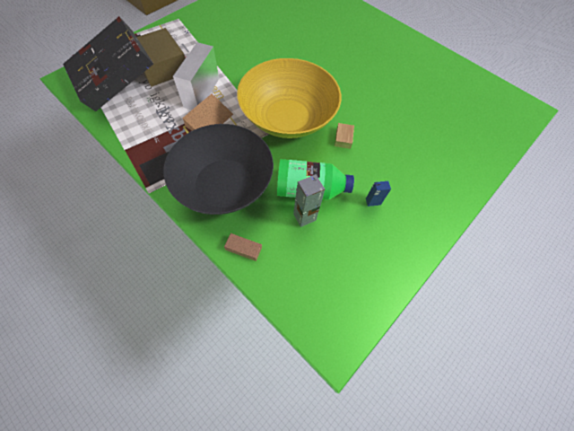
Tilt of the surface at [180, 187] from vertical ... 38 deg
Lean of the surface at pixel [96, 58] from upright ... 69 deg
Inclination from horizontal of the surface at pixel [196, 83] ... 90 deg
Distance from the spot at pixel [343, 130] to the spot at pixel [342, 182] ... 13.9 cm
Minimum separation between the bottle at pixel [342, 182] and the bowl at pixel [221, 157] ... 0.9 cm
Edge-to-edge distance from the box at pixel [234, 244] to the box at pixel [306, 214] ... 7.2 cm
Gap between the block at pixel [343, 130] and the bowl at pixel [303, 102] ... 2.5 cm
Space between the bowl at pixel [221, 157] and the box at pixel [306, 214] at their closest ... 4.7 cm
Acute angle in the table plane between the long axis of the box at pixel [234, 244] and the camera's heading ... 74 deg
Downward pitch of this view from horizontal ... 64 deg
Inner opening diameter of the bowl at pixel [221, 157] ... 17.0 cm
